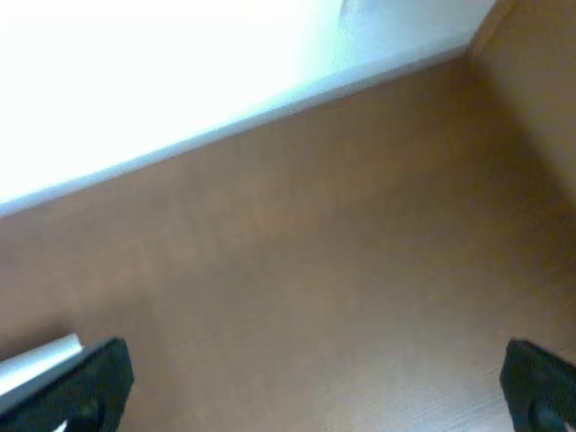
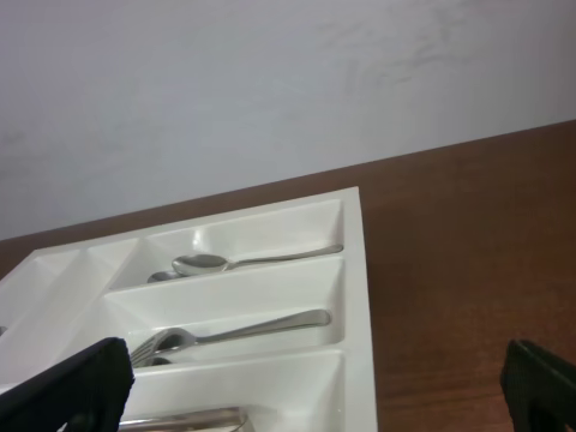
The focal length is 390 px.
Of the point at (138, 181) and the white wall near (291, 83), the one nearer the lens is the white wall near (291, 83).
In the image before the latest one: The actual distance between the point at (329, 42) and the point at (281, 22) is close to 8 centimetres.
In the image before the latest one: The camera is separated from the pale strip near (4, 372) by 36 centimetres.
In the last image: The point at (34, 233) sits 75 centimetres from the camera.
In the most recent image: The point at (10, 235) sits 76 centimetres from the camera.
